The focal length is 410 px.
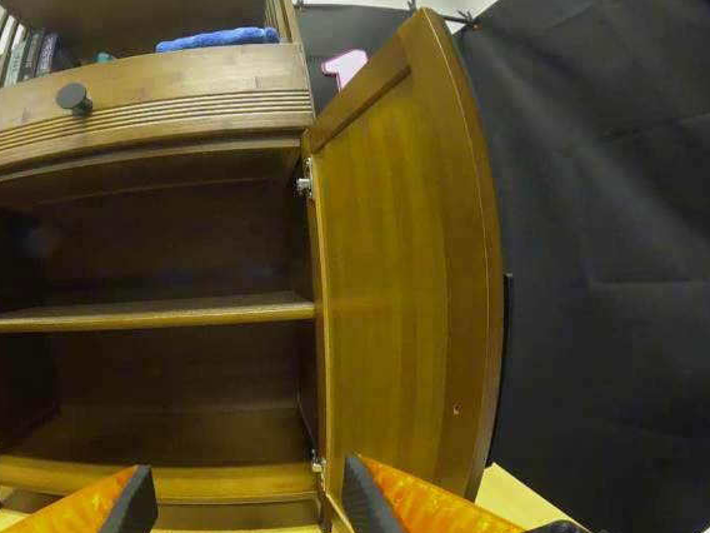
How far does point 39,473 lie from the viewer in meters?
0.386

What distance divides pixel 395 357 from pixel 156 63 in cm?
48.0

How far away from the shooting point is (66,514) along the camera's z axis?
2.86 inches

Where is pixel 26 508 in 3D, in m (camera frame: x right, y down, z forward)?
(-0.512, 0.469, 0.375)

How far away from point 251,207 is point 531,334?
0.818 metres

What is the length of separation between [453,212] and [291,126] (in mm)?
313

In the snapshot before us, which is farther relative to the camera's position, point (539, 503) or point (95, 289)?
point (95, 289)

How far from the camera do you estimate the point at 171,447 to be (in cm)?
56.7

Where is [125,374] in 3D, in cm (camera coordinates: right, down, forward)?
(-49.1, 27.0, 73.4)

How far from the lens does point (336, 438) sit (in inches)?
16.23

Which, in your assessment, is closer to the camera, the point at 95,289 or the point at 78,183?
the point at 78,183

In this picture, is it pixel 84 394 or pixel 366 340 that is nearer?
pixel 366 340

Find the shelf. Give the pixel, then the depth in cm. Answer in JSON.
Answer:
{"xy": [133, 313], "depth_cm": 42.3}

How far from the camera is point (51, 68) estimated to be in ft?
1.726

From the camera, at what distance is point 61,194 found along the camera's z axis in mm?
544

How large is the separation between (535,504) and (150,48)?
1284 mm

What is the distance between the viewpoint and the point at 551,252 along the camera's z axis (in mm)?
982

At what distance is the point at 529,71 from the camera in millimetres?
985
